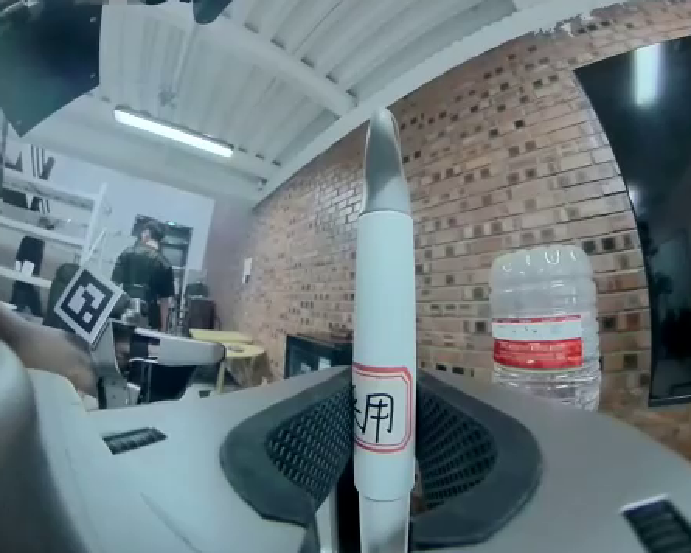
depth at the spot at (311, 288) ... 1.83 m
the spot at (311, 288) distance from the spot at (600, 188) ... 1.79 m
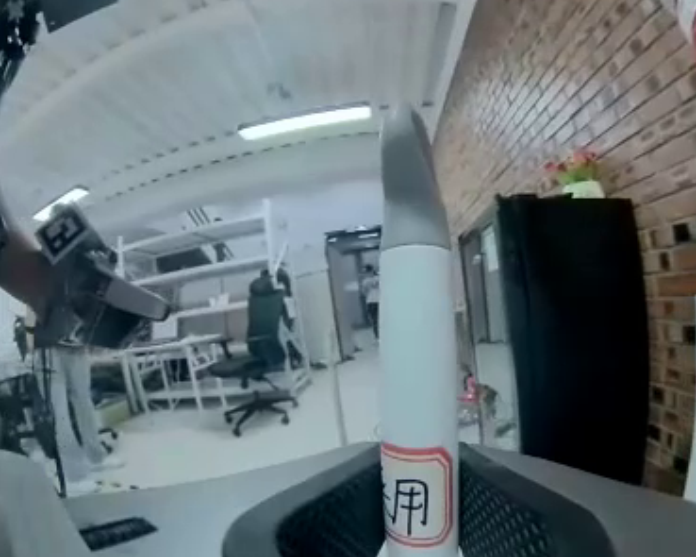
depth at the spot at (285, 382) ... 3.05 m
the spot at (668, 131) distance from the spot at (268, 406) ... 3.11 m
